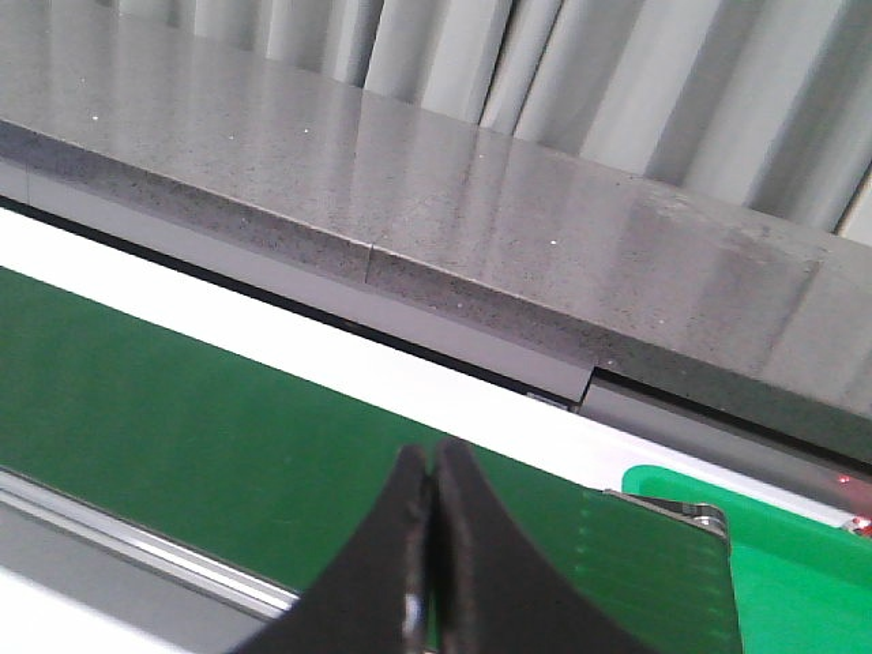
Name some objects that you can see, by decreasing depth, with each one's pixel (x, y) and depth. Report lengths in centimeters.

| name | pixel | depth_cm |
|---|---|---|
| green plastic tray | [803, 586] | 48.6 |
| dark green board | [263, 470] | 36.7 |

